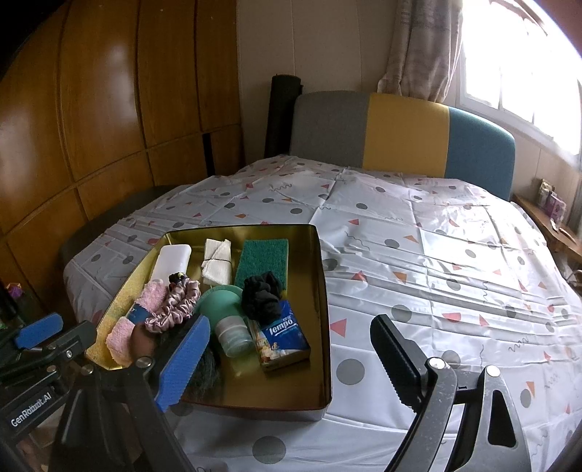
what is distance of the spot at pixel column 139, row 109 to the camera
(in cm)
67.9 centimeters
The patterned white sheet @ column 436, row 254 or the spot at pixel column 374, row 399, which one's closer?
The spot at pixel column 374, row 399
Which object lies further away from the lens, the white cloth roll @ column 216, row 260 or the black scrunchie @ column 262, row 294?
The white cloth roll
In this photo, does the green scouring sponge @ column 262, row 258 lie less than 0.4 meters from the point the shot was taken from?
Yes
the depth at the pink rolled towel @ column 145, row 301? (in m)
0.243 meters
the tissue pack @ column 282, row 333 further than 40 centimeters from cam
No
